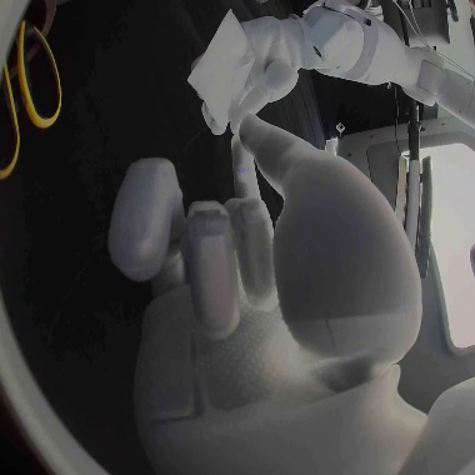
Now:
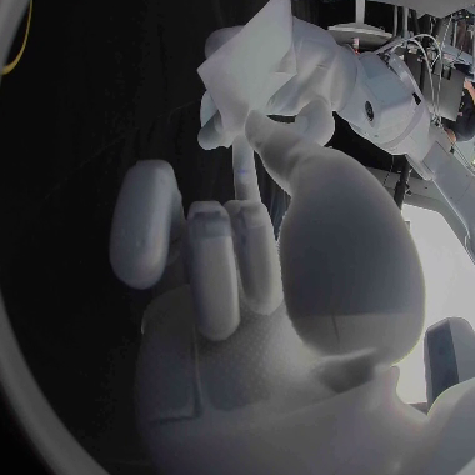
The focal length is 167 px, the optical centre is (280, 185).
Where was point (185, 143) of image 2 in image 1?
[204, 168]
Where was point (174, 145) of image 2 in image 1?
[195, 174]
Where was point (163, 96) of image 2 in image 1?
[174, 135]
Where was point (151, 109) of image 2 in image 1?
[167, 150]
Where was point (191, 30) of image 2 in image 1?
[183, 69]
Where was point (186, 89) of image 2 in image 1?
[193, 121]
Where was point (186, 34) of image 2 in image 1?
[179, 74]
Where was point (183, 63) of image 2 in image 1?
[183, 100]
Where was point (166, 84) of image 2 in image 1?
[174, 123]
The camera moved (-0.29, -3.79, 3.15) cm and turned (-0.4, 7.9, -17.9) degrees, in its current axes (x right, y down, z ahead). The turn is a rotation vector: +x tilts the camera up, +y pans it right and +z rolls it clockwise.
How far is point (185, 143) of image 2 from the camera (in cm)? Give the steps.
Match in image 1: (204, 168)
Lens distortion: too large to triangulate
Depth by eye ≈ 58.9 cm
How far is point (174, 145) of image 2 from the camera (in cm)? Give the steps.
Match in image 1: (195, 174)
Lens distortion: too large to triangulate
Depth by eye ≈ 54.1 cm
